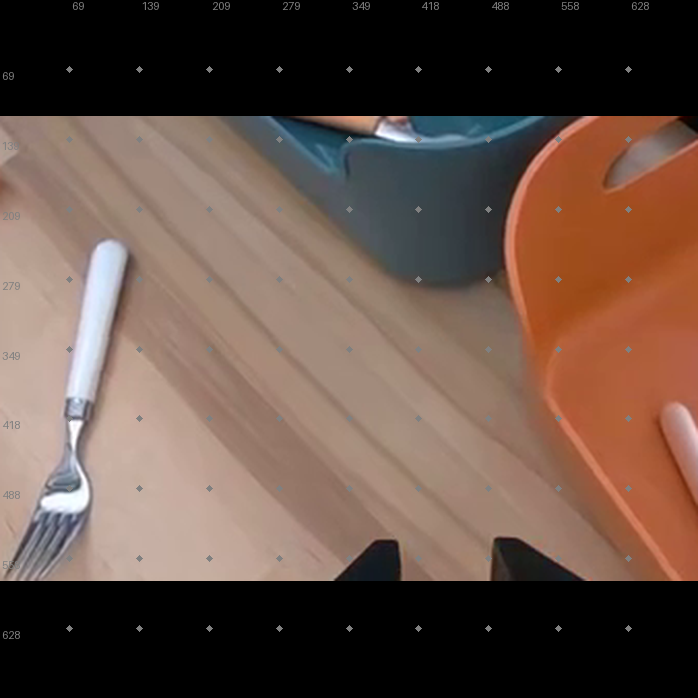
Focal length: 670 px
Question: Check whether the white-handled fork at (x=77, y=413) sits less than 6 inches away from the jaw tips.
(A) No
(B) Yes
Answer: A

